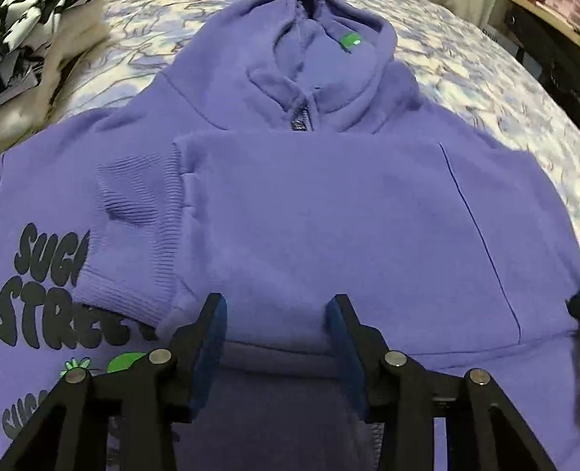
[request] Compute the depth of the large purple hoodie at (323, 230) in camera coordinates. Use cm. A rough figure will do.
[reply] 14 centimetres
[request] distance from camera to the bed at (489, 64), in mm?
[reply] 434 millimetres
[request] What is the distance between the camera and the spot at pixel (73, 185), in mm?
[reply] 140 millimetres
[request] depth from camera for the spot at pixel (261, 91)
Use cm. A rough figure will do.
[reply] 19 centimetres
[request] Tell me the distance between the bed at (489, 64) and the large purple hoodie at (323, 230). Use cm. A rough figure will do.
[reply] 62 centimetres
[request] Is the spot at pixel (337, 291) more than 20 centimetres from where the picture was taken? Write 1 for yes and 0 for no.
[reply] 0
